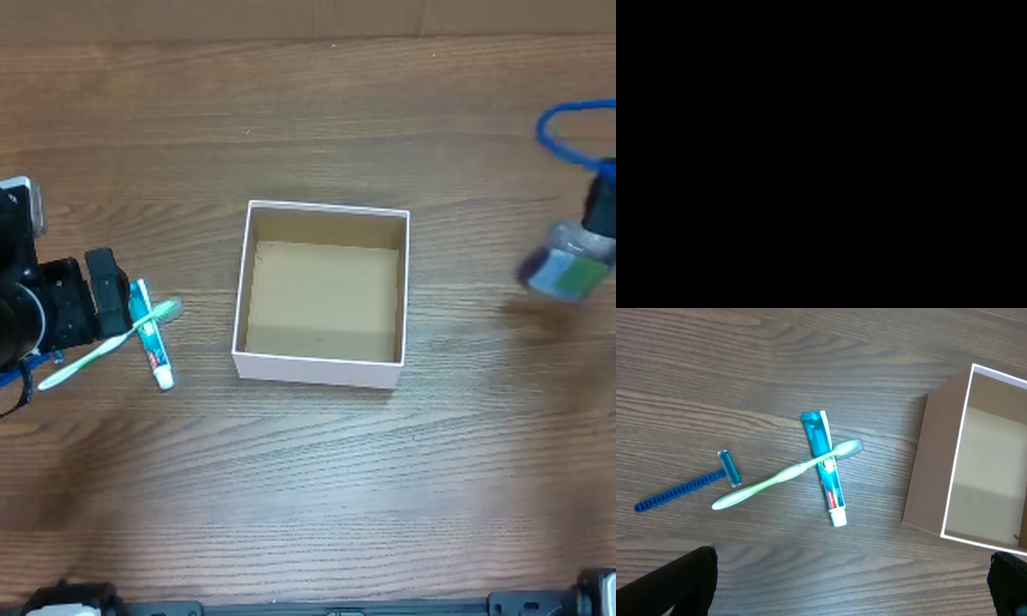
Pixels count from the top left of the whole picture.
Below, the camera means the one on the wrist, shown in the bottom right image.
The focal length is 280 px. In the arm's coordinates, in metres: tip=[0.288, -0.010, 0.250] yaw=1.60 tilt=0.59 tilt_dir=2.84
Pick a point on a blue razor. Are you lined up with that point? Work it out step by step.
Blue razor: at (687, 484)
Spot straight below the gripper: (809, 508)
Gap right in the picture ≈ -0.137 m
Gap up in the picture ≈ 0.027 m
Picture right, in the arm's axes = (cos(yaw), sin(yaw)) = (cos(1.60), sin(1.60)) = (-0.029, 1.000)
Picture up, in the arm's axes = (-sin(yaw), cos(yaw)) = (-1.000, -0.029)
Move = gap right × picture right + gap up × picture up = -0.137 × (-0.029, 1.000) + 0.027 × (-1.000, -0.029) = (-0.023, -0.138) m
New position = tip + move = (0.288, -0.010) + (-0.023, -0.138) = (0.265, -0.148) m
Distance to move = √((-0.023)² + (-0.138)²) = 0.140 m
Lined up (within 0.02 m)? 0.140 ≥ 0.02, so no
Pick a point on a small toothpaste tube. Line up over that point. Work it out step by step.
Small toothpaste tube: at (824, 470)
Spot straight below the gripper: (809, 508)
Gap right in the picture ≈ 0.016 m
Gap up in the picture ≈ 0.046 m
Picture right, in the arm's axes = (cos(yaw), sin(yaw)) = (cos(1.60), sin(1.60)) = (-0.029, 1.000)
Picture up, in the arm's axes = (-sin(yaw), cos(yaw)) = (-1.000, -0.029)
Move = gap right × picture right + gap up × picture up = 0.016 × (-0.029, 1.000) + 0.046 × (-1.000, -0.029) = (-0.046, 0.015) m
New position = tip + move = (0.288, -0.010) + (-0.046, 0.015) = (0.242, 0.005) m
Distance to move = √((-0.046)² + 0.015²) = 0.048 m
Lined up already (within 0.02 m)? 0.048 ≥ 0.02, so no
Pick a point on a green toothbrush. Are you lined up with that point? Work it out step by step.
Green toothbrush: at (781, 480)
Spot straight below the gripper: (809, 508)
Gap right in the picture ≈ -0.034 m
Gap up in the picture ≈ 0.034 m
Picture right, in the arm's axes = (cos(yaw), sin(yaw)) = (cos(1.60), sin(1.60)) = (-0.029, 1.000)
Picture up, in the arm's axes = (-sin(yaw), cos(yaw)) = (-1.000, -0.029)
Move = gap right × picture right + gap up × picture up = -0.034 × (-0.029, 1.000) + 0.034 × (-1.000, -0.029) = (-0.033, -0.035) m
New position = tip + move = (0.288, -0.010) + (-0.033, -0.035) = (0.255, -0.045) m
Distance to move = √((-0.033)² + (-0.035)²) = 0.048 m
Lined up (within 0.02 m)? 0.048 ≥ 0.02, so no
